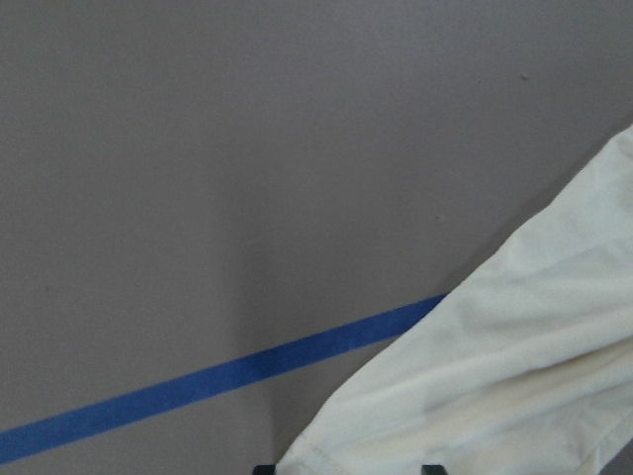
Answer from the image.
**Which one is closer up, the point at (79,296) or the point at (605,374)?
1: the point at (79,296)
2: the point at (605,374)**
1

**What's the range from the camera to the point at (180,453)?
1: 113.2 centimetres
2: 58.6 centimetres
3: 15.7 centimetres
4: 30.3 centimetres**
3

**what's the real distance the point at (540,327) to the point at (180,453)
1: 23.5 centimetres
2: 14.1 centimetres
3: 38.9 centimetres
4: 8.5 centimetres**
2

**If I'm looking through this camera, how far away is the point at (316,205)?
1: 3.1 centimetres
2: 5.5 centimetres
3: 16.9 centimetres
4: 9.7 centimetres**
3

**Judging from the image, how far is the point at (316,205) from the point at (79,296)?
1: 8.6 centimetres
2: 5.7 centimetres**
1

